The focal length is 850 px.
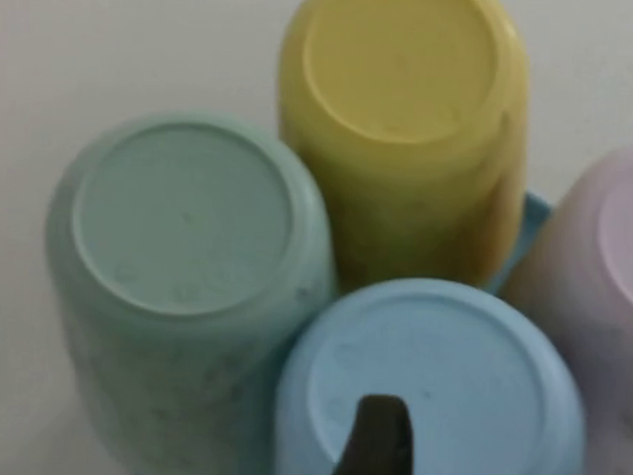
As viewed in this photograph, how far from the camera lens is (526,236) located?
1.136 ft

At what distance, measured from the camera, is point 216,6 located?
1.362ft

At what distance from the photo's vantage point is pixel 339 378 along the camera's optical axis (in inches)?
6.67

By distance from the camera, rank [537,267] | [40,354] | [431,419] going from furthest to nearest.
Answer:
[40,354] → [537,267] → [431,419]

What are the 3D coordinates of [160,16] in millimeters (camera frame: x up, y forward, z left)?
(106, 413, 74)

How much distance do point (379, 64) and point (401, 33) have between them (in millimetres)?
10

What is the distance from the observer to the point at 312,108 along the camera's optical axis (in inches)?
7.66

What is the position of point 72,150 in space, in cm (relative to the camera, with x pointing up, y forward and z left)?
(3.8, 37.9, 10.7)

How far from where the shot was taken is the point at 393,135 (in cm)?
19.1

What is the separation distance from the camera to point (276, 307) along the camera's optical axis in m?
0.177

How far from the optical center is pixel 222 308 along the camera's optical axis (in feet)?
0.568

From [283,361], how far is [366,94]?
0.209ft

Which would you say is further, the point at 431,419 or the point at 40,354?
the point at 40,354

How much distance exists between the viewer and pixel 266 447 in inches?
8.57

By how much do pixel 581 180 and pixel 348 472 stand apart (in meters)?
0.121

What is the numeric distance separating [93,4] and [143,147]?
10.27 inches

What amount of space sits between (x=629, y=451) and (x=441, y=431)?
68 millimetres

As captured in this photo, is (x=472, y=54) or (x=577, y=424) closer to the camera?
(x=577, y=424)

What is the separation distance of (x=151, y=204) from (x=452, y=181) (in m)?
0.069

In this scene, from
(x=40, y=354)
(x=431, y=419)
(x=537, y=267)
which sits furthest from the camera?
(x=40, y=354)

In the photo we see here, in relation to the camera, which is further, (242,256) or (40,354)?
(40,354)

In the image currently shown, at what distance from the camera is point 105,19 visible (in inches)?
16.27

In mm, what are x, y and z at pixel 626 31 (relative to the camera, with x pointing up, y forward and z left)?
(96, 400, -145)
